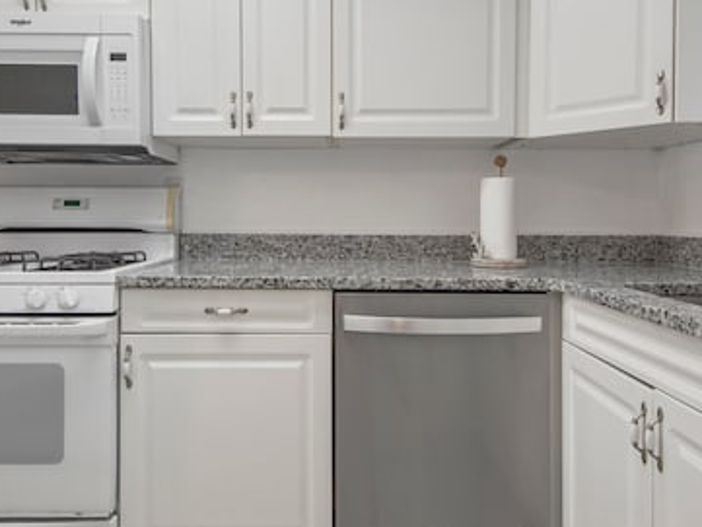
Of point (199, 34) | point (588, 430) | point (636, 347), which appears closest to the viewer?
point (636, 347)

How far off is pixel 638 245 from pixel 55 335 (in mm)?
1918

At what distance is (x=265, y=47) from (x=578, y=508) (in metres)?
1.56

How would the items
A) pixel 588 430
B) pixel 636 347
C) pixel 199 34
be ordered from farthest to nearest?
1. pixel 199 34
2. pixel 588 430
3. pixel 636 347

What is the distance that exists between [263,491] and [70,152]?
47.6 inches

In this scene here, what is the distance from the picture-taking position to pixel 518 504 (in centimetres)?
183

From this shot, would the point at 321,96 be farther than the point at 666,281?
Yes

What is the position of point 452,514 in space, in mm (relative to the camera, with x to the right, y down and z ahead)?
(268, 668, 1824)

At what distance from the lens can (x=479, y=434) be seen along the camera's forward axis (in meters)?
1.80

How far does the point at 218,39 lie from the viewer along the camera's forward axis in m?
2.04

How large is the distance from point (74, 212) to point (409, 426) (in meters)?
1.35

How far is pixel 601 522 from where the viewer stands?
1.56 m

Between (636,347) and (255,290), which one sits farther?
(255,290)

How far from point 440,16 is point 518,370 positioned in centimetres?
108

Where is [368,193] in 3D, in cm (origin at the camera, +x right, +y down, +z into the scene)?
(6, -25, 239)

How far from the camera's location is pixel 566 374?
1754 millimetres

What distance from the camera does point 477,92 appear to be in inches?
81.5

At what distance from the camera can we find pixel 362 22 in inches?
80.2

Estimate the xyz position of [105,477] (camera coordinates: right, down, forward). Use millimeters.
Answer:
(-653, 568, 1782)

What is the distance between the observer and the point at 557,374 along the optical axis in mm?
1794

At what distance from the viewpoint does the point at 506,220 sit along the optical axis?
2137 mm

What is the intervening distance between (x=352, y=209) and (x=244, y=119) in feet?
1.77

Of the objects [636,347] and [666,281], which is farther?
[666,281]
